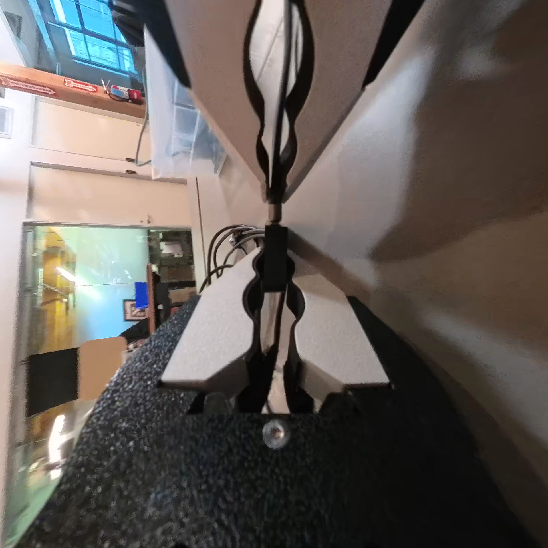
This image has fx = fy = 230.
Compute the norm of the vector from the pale desk at (444,207) to the short metal plug at (274,212). ~0.076 m
Report the depth value at the small black hub at (275,258). ~0.112 m
From the camera, how far is the pale desk at (444,207)? ~0.092 m
Out of the spot at (26,181) and the short metal plug at (274,212), which is closer in? the short metal plug at (274,212)
What's the depth to the spot at (490,157)? ~0.079 m
